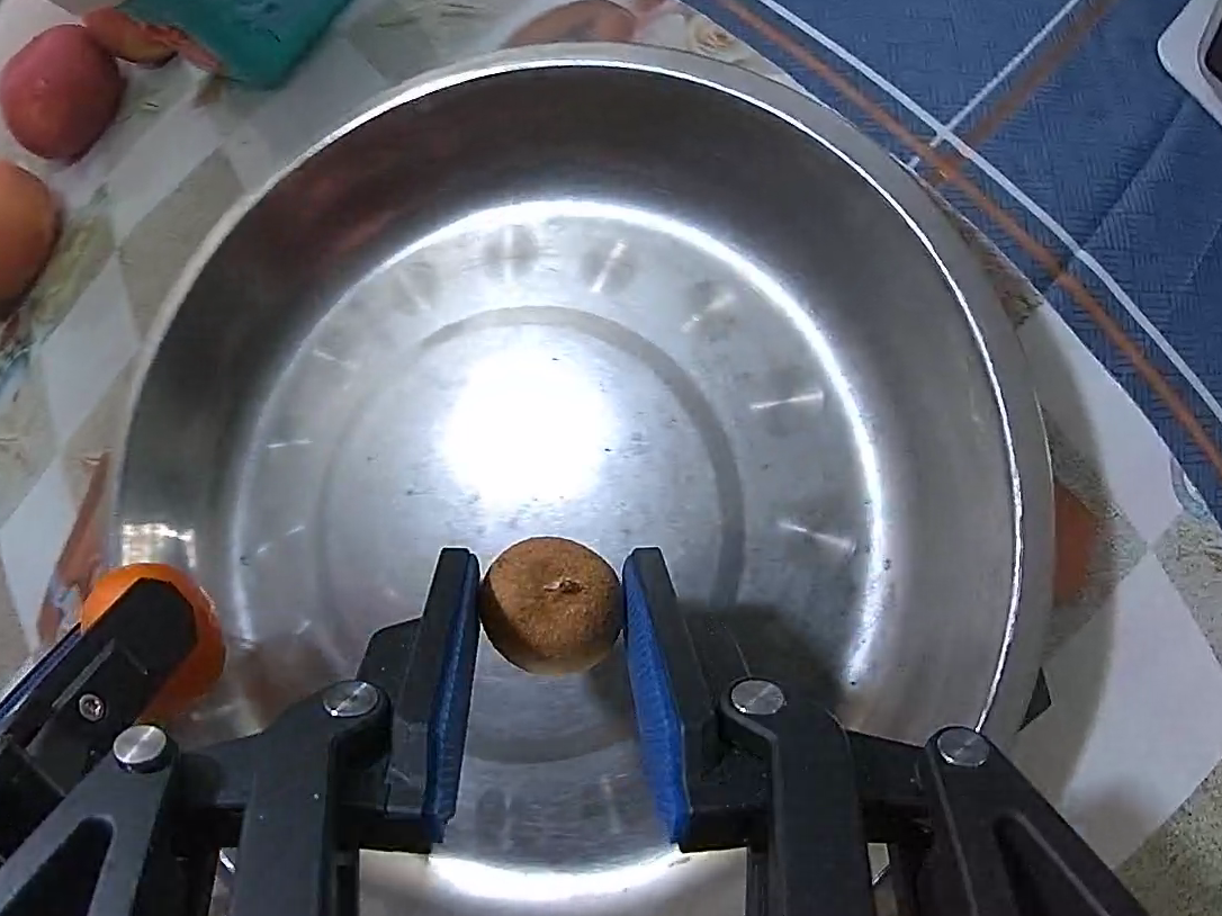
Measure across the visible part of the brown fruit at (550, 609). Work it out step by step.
Actual size ≈ 2.4 cm
Endpoints: (550, 537), (550, 673)
Size in the image = 673 − 537 = 136 px
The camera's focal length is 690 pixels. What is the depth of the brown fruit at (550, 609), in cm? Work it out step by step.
Distance = focal length × actual size / size in the image = 690 × 2.4 / 136 = 12.2 cm
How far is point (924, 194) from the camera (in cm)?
11.6
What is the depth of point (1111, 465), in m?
0.12
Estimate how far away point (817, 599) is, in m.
0.13
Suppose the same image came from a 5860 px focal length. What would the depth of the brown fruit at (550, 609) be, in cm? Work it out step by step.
Distance = focal length × actual size / size in the image = 5860 × 2.4 / 136 = 103.4 cm
